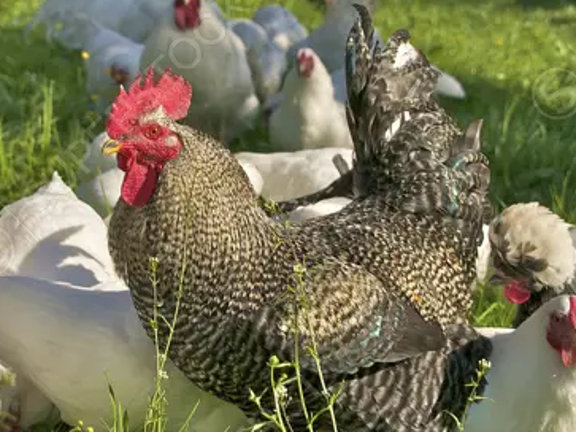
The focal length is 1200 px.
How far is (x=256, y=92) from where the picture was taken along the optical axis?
21.8 feet

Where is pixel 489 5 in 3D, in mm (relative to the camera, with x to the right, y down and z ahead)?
(2258, -2364, 13500)

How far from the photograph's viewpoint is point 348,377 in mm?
2997

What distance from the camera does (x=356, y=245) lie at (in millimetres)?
3398

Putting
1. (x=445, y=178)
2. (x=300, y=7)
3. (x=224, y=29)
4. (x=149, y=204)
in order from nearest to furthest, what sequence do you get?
(x=149, y=204), (x=445, y=178), (x=224, y=29), (x=300, y=7)

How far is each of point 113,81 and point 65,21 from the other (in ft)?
6.51

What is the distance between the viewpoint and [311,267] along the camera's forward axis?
3126 millimetres

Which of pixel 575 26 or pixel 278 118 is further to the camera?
pixel 575 26

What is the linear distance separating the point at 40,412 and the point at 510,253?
1520 millimetres

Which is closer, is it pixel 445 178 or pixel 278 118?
pixel 445 178

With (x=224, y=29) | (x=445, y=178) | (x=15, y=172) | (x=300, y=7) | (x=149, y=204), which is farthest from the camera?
(x=300, y=7)

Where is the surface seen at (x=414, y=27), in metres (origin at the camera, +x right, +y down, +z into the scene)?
(1.13, -1.68, 10.69)

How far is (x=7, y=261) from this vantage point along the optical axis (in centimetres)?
379

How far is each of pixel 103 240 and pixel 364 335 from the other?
129 cm

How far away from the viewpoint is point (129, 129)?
2.96 meters

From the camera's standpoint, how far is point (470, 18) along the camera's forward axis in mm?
12162

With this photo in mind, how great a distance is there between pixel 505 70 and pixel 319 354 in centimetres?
624

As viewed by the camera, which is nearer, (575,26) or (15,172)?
(15,172)

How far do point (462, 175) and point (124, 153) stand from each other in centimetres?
136

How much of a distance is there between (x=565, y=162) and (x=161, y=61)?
2082mm

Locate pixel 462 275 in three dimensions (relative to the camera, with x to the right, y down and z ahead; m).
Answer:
(0.53, 0.18, 3.72)

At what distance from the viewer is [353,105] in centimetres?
400

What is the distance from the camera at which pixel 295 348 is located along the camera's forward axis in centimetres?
292
